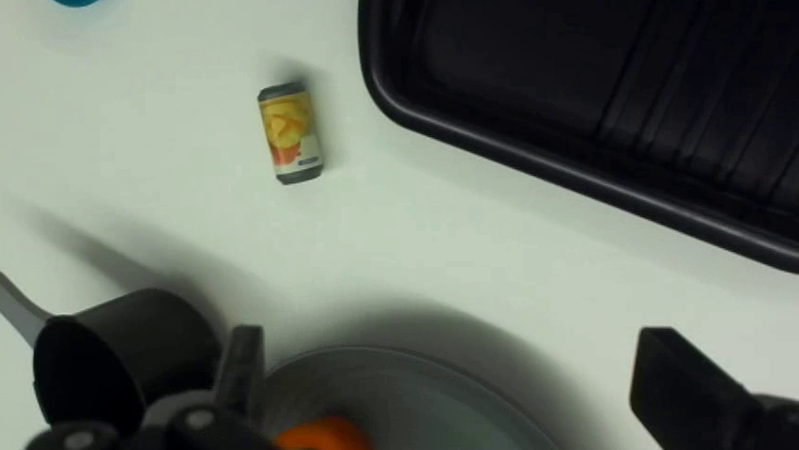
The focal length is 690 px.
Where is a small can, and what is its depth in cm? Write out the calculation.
Location: (287, 115)
Edges: (281, 85), (301, 181)
Size in the image = sqrt((301 - 281)**2 + (181 - 85)**2) = 98 px
Real size ~ 5.3 cm
Depth = focal length * real size / size in the image = 690 * 5.3 / 98 = 37.3 cm
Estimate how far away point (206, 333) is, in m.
0.470
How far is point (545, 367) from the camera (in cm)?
37.1
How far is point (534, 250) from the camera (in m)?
0.353
